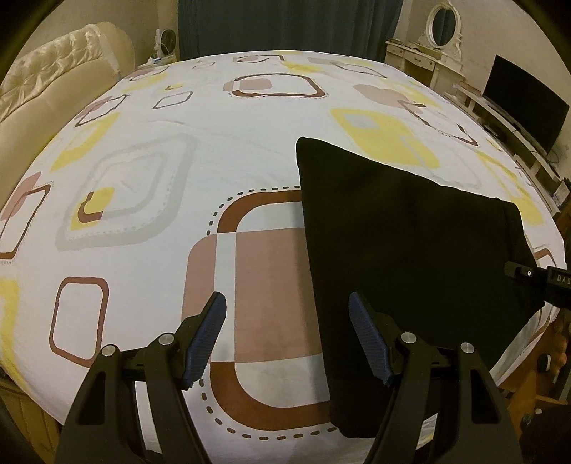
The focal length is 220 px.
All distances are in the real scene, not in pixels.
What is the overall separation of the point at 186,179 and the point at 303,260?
7.04 inches

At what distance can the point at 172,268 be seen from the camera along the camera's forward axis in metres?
0.18

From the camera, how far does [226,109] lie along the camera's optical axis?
37.9cm

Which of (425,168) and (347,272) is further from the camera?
(425,168)

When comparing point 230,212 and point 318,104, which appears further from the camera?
point 318,104

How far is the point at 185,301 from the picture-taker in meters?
0.16

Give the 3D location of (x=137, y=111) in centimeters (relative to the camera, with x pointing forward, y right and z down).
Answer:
(42.2, -41.7, -34.6)

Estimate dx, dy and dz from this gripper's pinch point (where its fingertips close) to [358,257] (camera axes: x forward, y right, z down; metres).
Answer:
(0.011, 0.047, -0.021)

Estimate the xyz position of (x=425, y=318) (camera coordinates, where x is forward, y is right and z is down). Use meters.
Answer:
(0.121, 0.093, 0.056)

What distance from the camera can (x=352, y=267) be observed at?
13.8cm

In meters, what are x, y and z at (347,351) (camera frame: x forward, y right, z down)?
(0.106, 0.032, 0.063)

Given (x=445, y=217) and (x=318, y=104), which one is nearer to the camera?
(x=445, y=217)

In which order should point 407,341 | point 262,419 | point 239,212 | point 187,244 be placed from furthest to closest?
point 239,212
point 187,244
point 262,419
point 407,341

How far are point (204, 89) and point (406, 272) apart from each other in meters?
0.63

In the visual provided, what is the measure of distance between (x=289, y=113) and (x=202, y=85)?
1.197ft

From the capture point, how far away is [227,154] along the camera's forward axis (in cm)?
28.0

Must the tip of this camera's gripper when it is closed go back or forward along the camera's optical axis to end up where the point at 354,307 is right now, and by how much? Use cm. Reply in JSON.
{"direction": "back", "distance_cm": 3.5}

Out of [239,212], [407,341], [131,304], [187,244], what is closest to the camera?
[407,341]

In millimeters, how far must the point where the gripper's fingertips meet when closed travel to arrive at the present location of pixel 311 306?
46

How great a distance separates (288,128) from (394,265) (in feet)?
0.93

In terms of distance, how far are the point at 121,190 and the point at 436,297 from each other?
0.38 m

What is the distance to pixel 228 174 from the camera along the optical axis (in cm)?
25.5

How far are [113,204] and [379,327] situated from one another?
1.042ft

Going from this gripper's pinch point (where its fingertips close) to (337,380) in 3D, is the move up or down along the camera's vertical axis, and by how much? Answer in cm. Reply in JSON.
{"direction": "down", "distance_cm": 4.3}

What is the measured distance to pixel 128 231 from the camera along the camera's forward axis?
0.20 meters

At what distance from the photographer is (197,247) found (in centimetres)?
19.4

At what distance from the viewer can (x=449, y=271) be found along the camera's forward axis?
0.464ft
